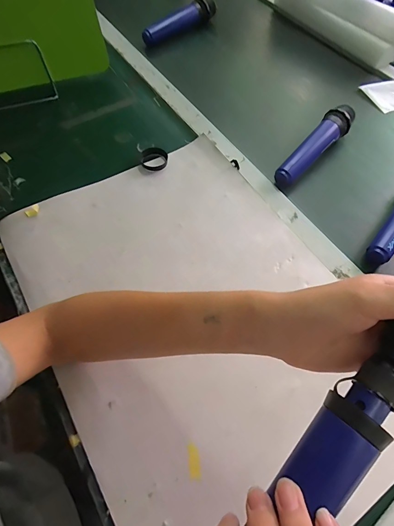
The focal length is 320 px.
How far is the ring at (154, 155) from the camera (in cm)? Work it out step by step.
Edges: (140, 158), (168, 158)
True size ≈ 4.4 cm
Size in the image = 168 - 140 = 28 px
Depth = focal length × true size / size in the image = 320 × 4.4 / 28 = 50.3 cm
